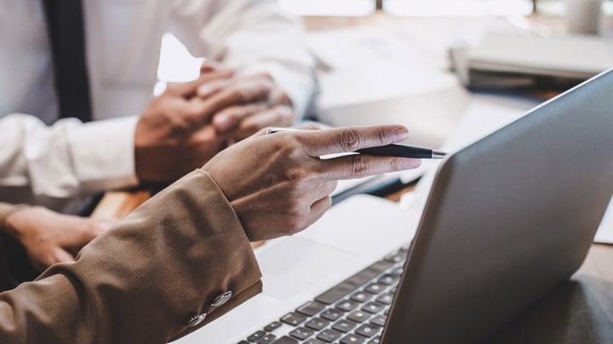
**So how far away from us is the pen at 387,148 in this picture?**
about 71.5 centimetres

**Depth check: is pixel 149,237 in front of pixel 585,278 from the camera's point of view?**
yes

**Range to pixel 266,231?**
about 74.6 centimetres

**Checking: how far is pixel 612,282 from my camera right now?**
about 83.8 centimetres

